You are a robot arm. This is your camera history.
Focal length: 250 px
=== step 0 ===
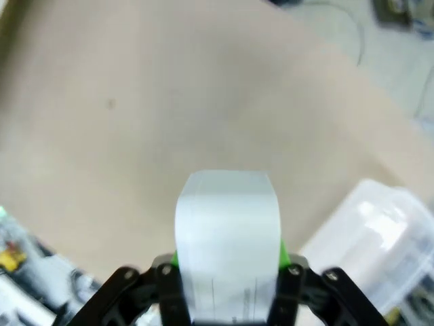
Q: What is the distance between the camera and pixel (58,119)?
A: 35.0 centimetres
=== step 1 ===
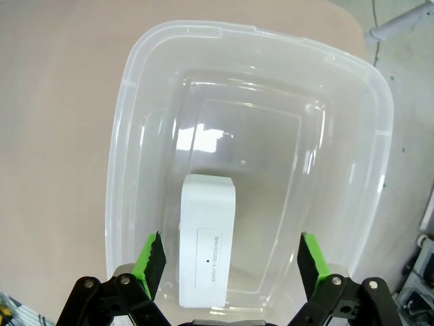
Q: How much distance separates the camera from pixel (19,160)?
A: 28.2 centimetres
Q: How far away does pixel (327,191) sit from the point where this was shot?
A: 27.4 centimetres
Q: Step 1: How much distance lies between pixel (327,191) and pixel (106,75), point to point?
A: 29.8 centimetres
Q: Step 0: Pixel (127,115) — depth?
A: 34.5 centimetres
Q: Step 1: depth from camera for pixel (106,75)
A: 25.8 centimetres
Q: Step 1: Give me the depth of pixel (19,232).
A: 30.6 centimetres
